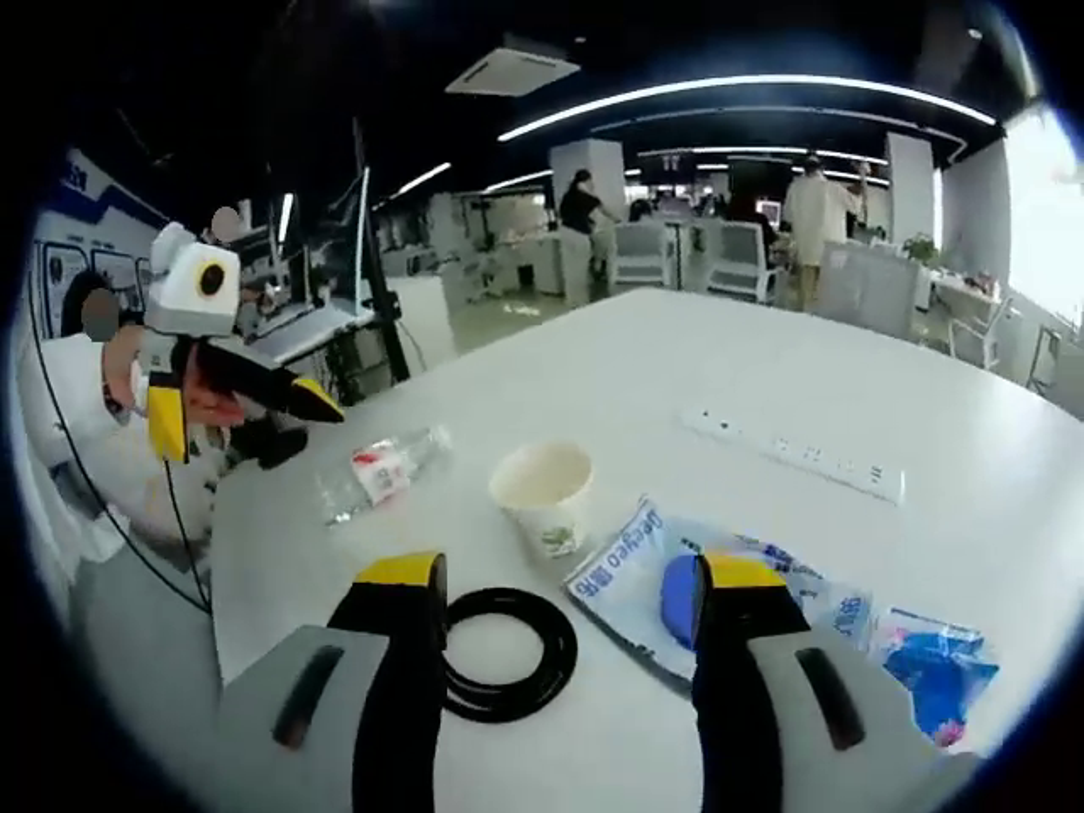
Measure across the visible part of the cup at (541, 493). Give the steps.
True size ≈ 8.1 cm
Edges: (541, 444), (541, 553)
Apparent size = 553 − 444 = 109 px
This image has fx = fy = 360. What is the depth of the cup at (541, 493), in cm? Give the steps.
Depth = focal length × true size ÷ apparent size = 360 × 8.1 ÷ 109 = 26.8 cm
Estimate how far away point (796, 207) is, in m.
1.76
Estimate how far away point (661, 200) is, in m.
3.05
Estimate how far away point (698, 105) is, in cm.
357.9
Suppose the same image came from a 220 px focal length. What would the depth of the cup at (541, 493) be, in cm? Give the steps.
Depth = focal length × true size ÷ apparent size = 220 × 8.1 ÷ 109 = 16.3 cm
